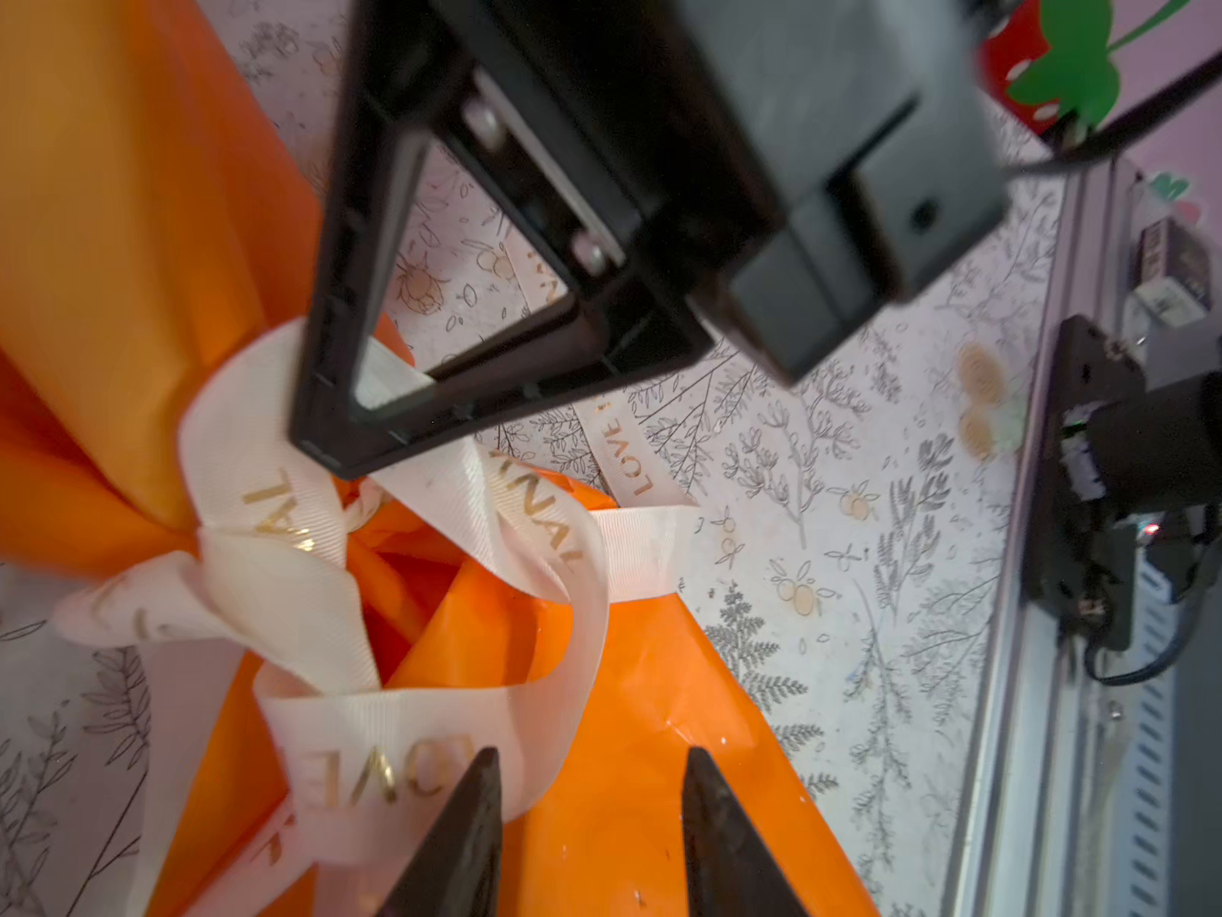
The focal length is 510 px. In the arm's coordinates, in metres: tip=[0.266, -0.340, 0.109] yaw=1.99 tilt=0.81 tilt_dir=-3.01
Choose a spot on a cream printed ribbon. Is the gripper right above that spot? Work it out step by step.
Cream printed ribbon: at (379, 750)
Spot straight below the gripper: (560, 753)
Error right in the picture ≈ -0.038 m
Error up in the picture ≈ 0.004 m
Picture right, in the arm's axes = (cos(yaw), sin(yaw)) = (cos(1.99), sin(1.99)) = (-0.407, 0.913)
Picture up, in the arm's axes = (-sin(yaw), cos(yaw)) = (-0.913, -0.407)
Move = error right × picture right + error up × picture up = -0.038 × (-0.407, 0.913) + 0.004 × (-0.913, -0.407) = (0.012, -0.036) m
Goal = tip + move = (0.266, -0.340) + (0.012, -0.036) = (0.278, -0.376) m
Distance to move = √(0.012² + (-0.036)²) = 0.038 m
Lined up (within 0.02 m)? 0.038 ≥ 0.02, so no
